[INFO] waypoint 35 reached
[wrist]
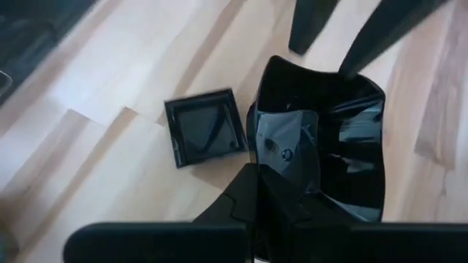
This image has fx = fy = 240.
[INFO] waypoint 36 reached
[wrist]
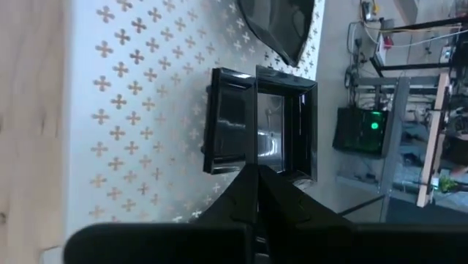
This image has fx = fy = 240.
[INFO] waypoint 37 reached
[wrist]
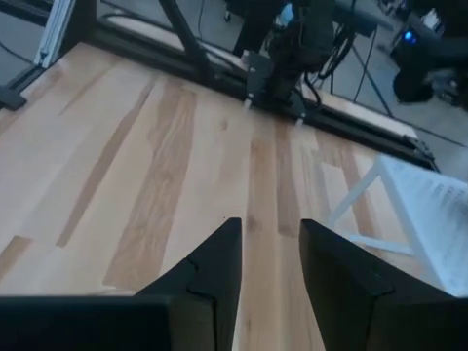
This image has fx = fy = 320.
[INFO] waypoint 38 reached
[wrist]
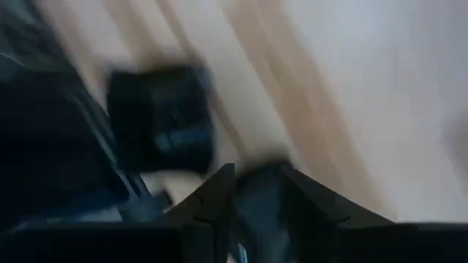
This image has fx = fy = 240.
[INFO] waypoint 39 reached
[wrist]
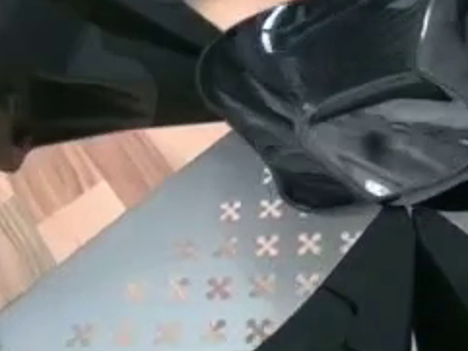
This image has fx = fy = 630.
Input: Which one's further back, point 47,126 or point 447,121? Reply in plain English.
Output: The farther one is point 47,126.
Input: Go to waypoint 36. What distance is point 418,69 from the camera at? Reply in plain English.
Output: Its depth is about 2.569 metres.
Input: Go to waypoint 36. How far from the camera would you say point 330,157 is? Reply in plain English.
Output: It's about 2.531 metres away.
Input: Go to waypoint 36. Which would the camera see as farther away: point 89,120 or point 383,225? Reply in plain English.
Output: Looks like point 89,120.
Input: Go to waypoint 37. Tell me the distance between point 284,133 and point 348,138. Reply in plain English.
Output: Approximately 0.157 metres.
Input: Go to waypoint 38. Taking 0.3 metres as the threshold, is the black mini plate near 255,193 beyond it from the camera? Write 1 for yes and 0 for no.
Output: 0
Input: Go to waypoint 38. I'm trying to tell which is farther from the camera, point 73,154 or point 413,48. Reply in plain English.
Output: Point 73,154.
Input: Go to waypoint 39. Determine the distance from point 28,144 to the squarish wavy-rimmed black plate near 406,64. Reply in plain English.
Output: About 0.105 metres, straight-line.
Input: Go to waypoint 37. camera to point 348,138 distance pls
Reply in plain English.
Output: Looks like 0.646 metres.
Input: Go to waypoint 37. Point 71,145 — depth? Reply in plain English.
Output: The camera is 0.385 metres from point 71,145.
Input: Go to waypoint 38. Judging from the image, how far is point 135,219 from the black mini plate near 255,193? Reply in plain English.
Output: Around 0.120 metres, point to point.
